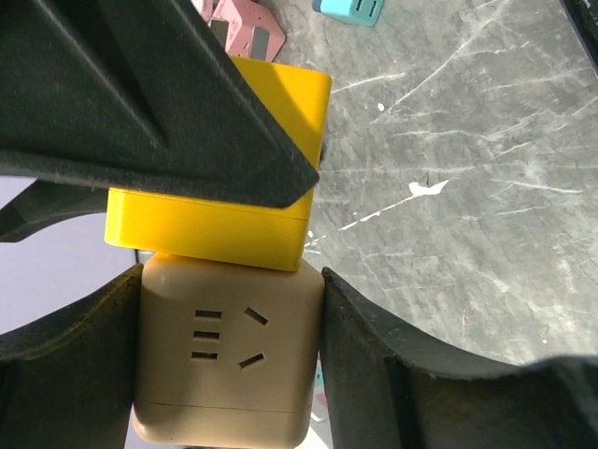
- L/R offset to the yellow cube @ (x=216, y=224): 0.4cm left
- gap fingertips the beige cube adapter @ (x=228, y=360): 3.8cm
